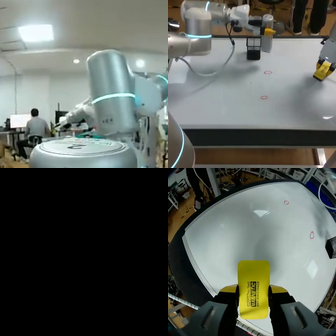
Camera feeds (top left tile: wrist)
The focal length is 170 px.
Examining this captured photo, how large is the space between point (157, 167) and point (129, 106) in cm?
214.4

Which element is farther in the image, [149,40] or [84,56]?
[84,56]

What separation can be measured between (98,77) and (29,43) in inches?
138.66

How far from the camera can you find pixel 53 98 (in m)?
4.704

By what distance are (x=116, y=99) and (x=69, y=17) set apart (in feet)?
8.726

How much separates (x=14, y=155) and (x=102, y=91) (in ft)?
14.924

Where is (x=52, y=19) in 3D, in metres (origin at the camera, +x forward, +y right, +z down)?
(2.721, -0.519, -1.096)

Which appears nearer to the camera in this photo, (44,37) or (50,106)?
(44,37)

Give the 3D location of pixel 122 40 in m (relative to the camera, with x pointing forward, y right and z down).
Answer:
(3.601, 0.808, -0.958)

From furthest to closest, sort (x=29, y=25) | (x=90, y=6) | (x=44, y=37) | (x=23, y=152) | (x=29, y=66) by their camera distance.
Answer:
(x=29, y=66) > (x=23, y=152) > (x=44, y=37) > (x=29, y=25) > (x=90, y=6)

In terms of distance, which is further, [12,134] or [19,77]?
[19,77]

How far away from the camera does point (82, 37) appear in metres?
3.458

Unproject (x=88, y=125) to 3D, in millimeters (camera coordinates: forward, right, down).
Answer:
(1598, 39, 384)

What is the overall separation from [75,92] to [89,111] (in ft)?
10.891

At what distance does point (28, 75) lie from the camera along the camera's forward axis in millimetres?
4759

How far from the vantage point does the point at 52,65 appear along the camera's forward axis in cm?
474.6

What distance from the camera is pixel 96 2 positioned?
2340 mm

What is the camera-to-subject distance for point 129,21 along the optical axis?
9.239 feet

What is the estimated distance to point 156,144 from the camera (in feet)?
6.434

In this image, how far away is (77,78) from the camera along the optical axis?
491.3 cm

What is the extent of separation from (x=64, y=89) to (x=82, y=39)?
67.00 inches

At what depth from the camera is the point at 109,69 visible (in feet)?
1.194

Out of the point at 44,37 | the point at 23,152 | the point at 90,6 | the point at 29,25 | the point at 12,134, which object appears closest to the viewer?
the point at 90,6
